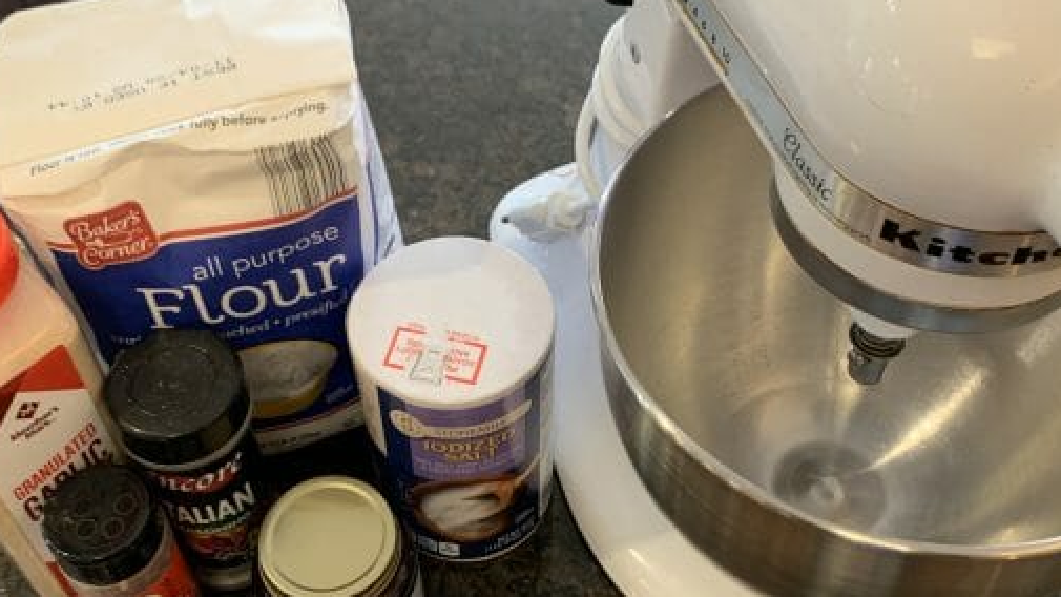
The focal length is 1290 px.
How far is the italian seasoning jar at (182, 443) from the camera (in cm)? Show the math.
Edges: (160, 329), (225, 590)
True size: about 11.7 cm
Size in the image = sqrt((225 - 160)^2 + (590 - 329)^2) = 269 px
Distance = focal length * true size / size in the image = 1290 * 11.7 / 269 = 56.1 cm
